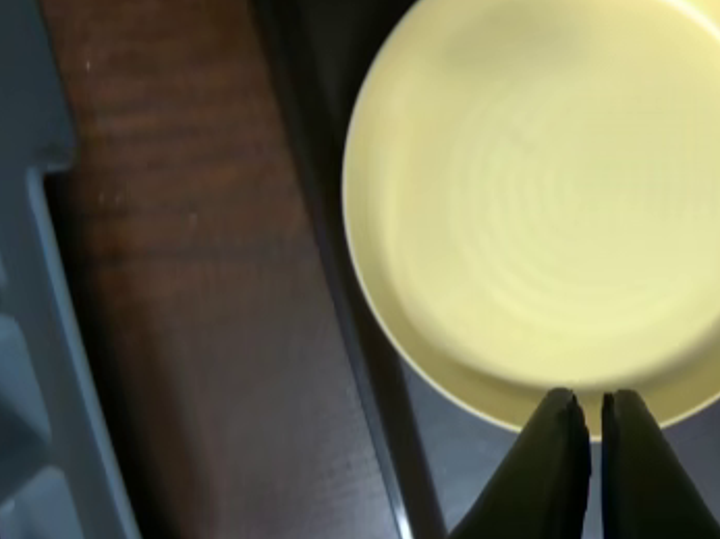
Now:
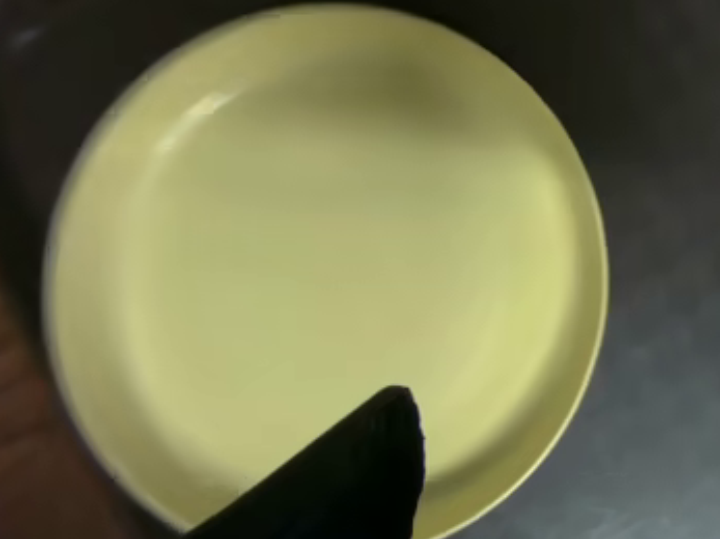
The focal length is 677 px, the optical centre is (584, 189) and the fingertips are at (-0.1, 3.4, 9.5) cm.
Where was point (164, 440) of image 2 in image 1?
[400, 298]
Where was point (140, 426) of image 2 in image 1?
[383, 278]
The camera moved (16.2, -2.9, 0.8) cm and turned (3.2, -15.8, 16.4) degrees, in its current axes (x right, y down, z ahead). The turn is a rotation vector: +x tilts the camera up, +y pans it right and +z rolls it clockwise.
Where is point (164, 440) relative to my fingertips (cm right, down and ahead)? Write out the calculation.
In image 1: (400, 298)
Lens distortion: small
Without the rotation = (400, 298) rotated by (-3.2, 15.8, -16.4) degrees = (630, 354)
Shift in x = 630 - 164 = 466 px
Pixels from centre = 630 - 584 = 46 px
Depth = (focal length × move right - pixels from centre × move ahead) / shift = (677 × 16.2 - 46 × 0.8) / 466 = (10967.4 - 36.8) / 466 = 10930.6 / 466 = 23.5 cm
Right of the camera ≈ -14.7 cm
Down from the camera ≈ 8.9 cm
From the fingertips = (right, down, depth) - fingertips = (-14.7, 8.9, 23.5) - (-0.1, 3.4, 9.5) = (-14.6, 5.5, 14.0) cm
Between the fingers? no
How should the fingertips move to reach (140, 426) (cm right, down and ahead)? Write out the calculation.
In image 1: (383, 278)
Lens distortion: small
Without the rotation = (383, 278) rotated by (-3.2, 15.8, -16.4) degrees = (609, 338)
Shift in x = 609 - 140 = 469 px
Pixels from centre = 609 - 584 = 25 px
Depth = (focal length × move right - pixels from centre × move ahead) / shift = (677 × 16.2 - 25 × 0.8) / 469 = (10967.4 - 20) / 469 = 10947.4 / 469 = 23.3 cm
Right of the camera ≈ -15.5 cm
Down from the camera ≈ 8.2 cm
From the fingertips = (right, down, depth) - fingertips = (-15.5, 8.2, 23.3) - (-0.1, 3.4, 9.5) = (-15.4, 4.8, 13.8) cm
Between the fingers? no
